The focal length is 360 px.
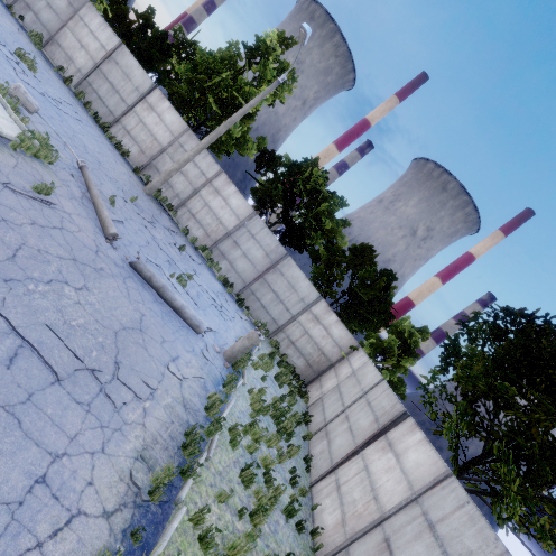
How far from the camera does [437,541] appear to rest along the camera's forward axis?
21.8 ft

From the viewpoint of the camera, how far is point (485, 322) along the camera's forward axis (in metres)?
11.5

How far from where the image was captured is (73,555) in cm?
398

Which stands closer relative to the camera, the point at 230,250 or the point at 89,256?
the point at 89,256

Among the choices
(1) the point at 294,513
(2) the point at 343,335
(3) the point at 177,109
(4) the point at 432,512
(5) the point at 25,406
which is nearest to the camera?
(5) the point at 25,406

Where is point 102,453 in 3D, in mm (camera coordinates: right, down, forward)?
(-2559, 2550, 5215)

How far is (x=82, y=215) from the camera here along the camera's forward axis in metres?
9.94

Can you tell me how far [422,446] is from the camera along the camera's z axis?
30.1ft

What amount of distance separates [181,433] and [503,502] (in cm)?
868

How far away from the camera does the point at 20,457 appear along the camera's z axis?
13.7 feet

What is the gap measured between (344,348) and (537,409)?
10.7 metres

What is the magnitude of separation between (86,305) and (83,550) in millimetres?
4441

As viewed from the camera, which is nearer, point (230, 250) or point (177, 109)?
point (230, 250)

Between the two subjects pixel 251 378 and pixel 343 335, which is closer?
pixel 251 378

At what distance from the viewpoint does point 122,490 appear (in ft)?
16.7

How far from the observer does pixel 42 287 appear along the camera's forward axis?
649 centimetres

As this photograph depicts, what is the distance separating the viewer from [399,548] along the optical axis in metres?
7.07

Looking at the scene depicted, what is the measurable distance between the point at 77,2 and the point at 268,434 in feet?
78.8

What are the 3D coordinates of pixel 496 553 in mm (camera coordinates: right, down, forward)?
(3492, 4410, 5821)

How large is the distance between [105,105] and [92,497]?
808 inches

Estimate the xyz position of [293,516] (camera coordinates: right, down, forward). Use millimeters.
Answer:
(353, 5664, 8583)

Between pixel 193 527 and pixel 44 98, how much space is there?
16.0 meters

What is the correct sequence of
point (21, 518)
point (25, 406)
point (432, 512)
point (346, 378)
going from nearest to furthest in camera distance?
point (21, 518) < point (25, 406) < point (432, 512) < point (346, 378)
